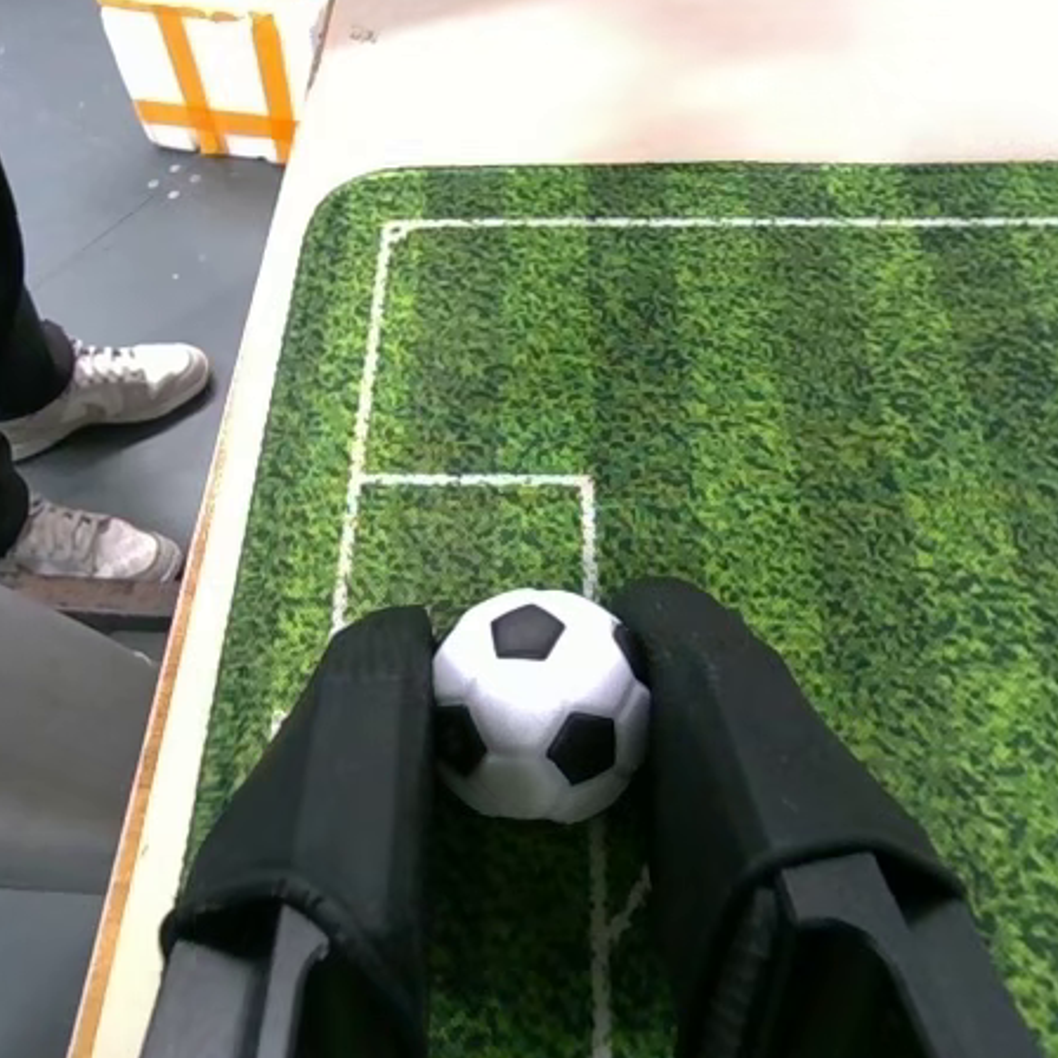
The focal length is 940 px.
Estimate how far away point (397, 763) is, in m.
0.066
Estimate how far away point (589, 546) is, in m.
0.108
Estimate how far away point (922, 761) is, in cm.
9.6
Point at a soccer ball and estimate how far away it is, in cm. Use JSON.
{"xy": [544, 704], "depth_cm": 7.7}
